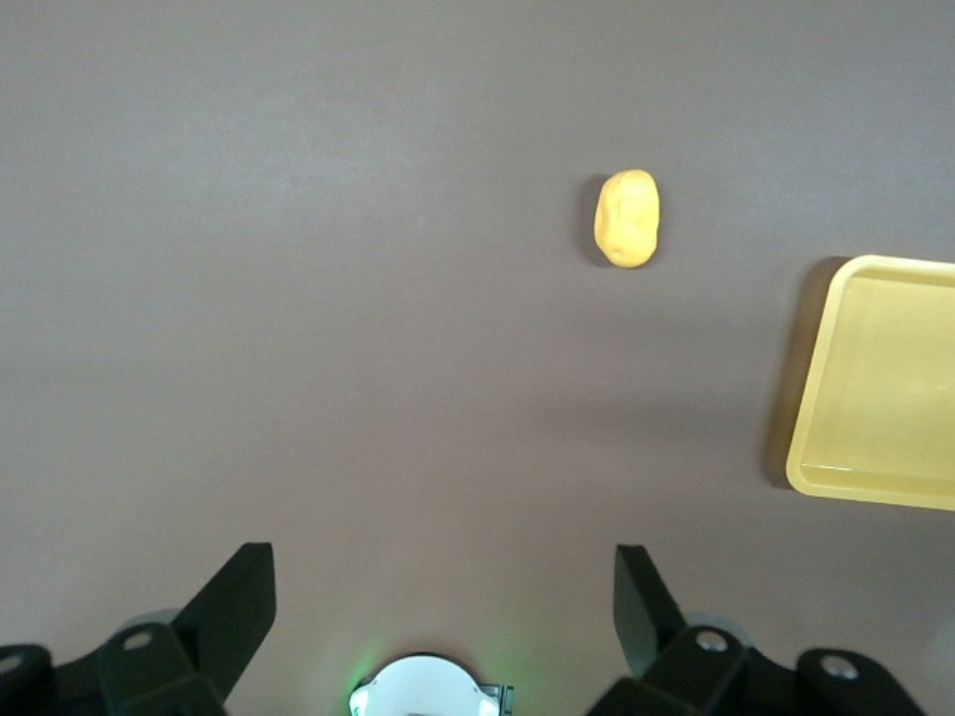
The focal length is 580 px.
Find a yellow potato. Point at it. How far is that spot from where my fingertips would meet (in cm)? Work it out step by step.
Where the fingertips would meet: at (445, 582), depth ≈ 16.4 cm
Yellow potato: at (628, 208), depth ≈ 51.2 cm
Forward = object depth − fingertip depth = 51.2 − 16.4 = 34.8 cm
Right of the fingertips ≈ 14.1 cm
Down from the fingertips ≈ -20.1 cm
Total distance = √(forward² + right² + down²) = √(34.8² + 14.1² + (-20.1)²) = 42.6 cm
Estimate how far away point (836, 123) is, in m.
0.53
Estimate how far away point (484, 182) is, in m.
0.56
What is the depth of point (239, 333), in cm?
60.2
